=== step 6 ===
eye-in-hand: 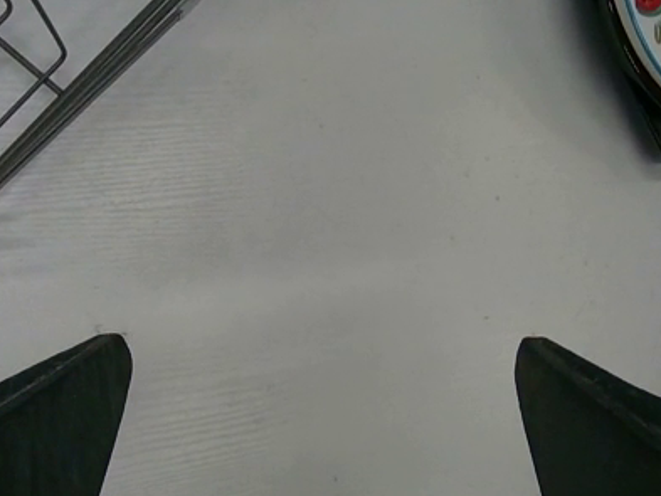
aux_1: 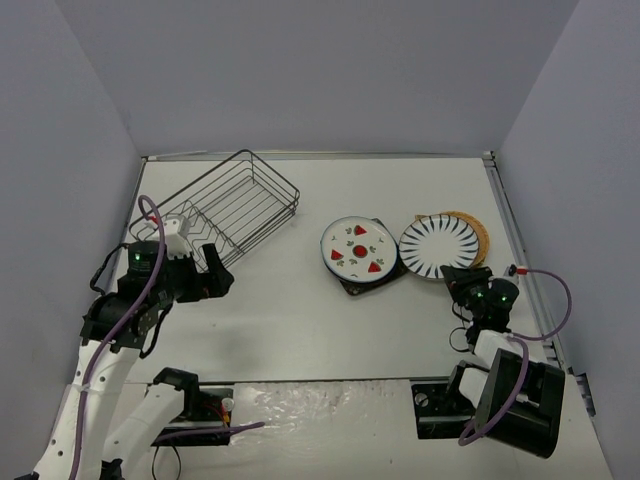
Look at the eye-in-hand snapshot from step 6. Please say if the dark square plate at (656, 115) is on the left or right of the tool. Right, judging by the image.
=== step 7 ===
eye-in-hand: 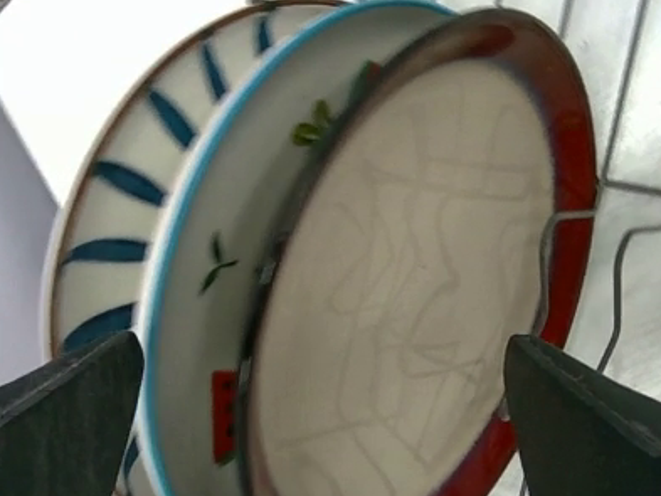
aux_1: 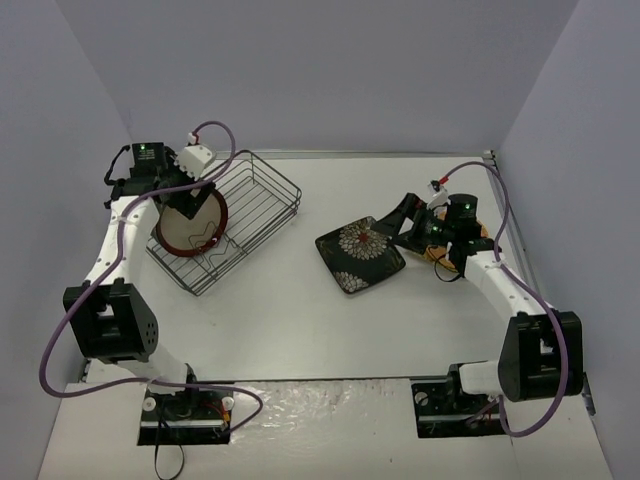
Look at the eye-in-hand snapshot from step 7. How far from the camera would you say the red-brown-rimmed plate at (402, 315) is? I'd estimate 22.1 centimeters.
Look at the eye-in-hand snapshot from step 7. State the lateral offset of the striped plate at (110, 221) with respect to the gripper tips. Looks like 6.4 centimeters left.
